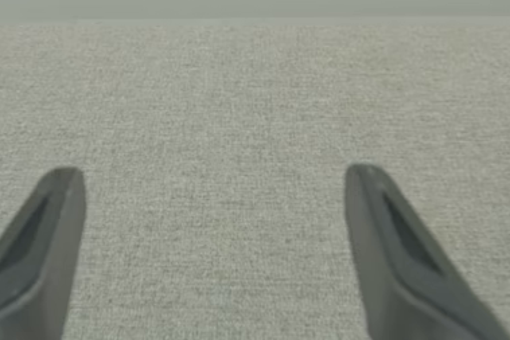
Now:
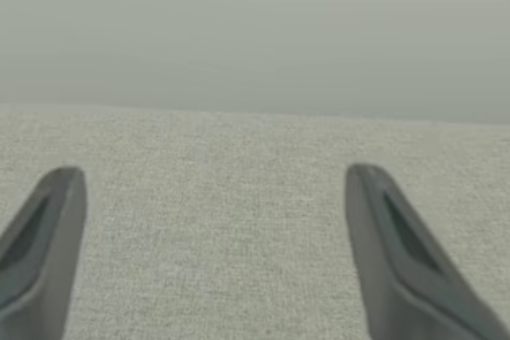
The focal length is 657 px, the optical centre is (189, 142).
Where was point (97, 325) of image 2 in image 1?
[99, 244]
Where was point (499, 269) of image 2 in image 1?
out of view
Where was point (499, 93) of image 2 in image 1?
out of view
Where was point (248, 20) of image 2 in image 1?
out of view
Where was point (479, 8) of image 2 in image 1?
out of view
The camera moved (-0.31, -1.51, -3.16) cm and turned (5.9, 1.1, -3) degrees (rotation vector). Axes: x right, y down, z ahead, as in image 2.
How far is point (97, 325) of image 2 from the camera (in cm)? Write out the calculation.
In image 1: (99, 244)
Lens distortion: small
Without the rotation = (99, 244) rotated by (-5.9, -1.1, 3) degrees = (77, 310)
Disparity in x = 77 - 97 = -20 px
Pixels from centre = 77 - 189 = -112 px
Depth = (focal length * move right - pixels from centre * move ahead) / disparity = (657 * (-0.31) - (-112) * (-3.16)) / (-20) = (-203.67 - 353.92) / (-20) = -557.59 / (-20) = 27.9 cm
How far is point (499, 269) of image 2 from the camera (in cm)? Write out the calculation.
In image 1: out of view, so can't triangulate
Depth by eye: about 31.0 cm
